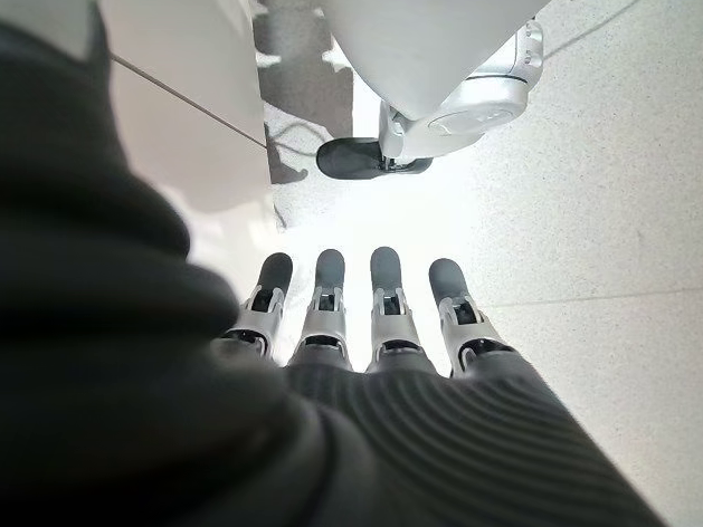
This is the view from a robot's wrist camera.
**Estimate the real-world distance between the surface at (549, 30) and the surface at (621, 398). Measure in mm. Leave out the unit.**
622

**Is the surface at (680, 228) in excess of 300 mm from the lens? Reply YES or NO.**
YES.

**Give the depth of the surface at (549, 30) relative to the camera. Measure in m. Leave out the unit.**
0.520

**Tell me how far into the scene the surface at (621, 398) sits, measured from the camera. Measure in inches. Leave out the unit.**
24.4

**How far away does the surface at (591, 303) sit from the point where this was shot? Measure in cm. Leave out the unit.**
59.1

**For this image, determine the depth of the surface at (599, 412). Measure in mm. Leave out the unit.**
625

